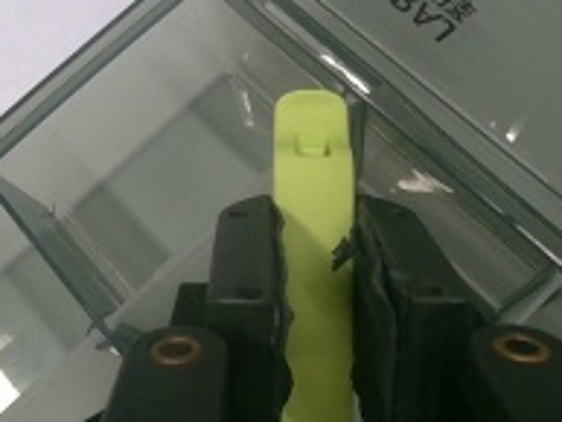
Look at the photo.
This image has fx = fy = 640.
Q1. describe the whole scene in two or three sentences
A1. Two dark gripper fingers come up from the bottom of the frame, with a flat lime-colored piece with a rounded end held between them. Behind it is a see-through plastic bin or box with angled edges. A grey surface with some dark printed lettering is in the top right corner, and the area on the left is pale.

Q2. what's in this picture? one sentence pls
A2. A black gripper is holding a long yellow-green plastic piece over a clear, transparent container.

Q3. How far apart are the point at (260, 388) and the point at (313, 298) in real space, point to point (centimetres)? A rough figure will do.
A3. 2 cm.

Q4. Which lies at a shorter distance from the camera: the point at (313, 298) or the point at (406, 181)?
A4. The point at (313, 298).

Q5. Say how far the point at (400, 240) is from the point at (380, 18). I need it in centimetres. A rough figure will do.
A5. 9 cm.

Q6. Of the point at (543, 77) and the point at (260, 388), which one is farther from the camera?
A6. The point at (543, 77).

